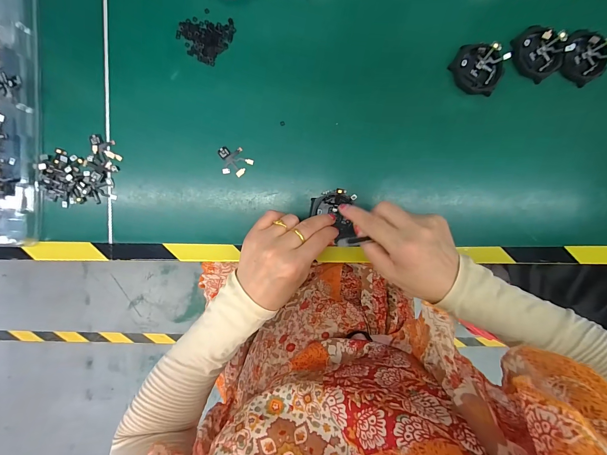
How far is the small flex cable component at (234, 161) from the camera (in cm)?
29.2
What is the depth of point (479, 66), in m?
0.285
